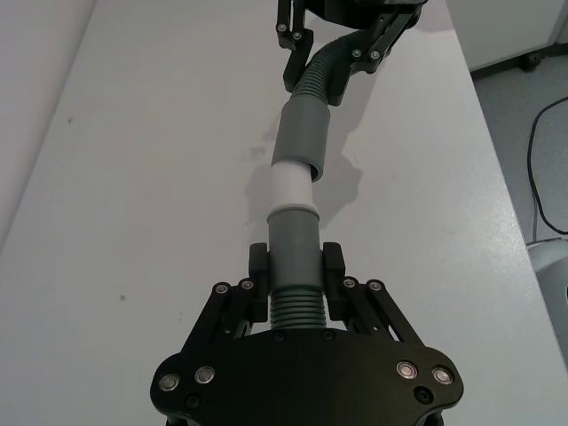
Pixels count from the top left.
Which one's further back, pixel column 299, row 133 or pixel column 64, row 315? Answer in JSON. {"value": "pixel column 64, row 315"}
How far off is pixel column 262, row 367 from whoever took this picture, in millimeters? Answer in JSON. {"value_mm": 116}
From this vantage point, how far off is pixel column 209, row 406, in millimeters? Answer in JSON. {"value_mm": 102}
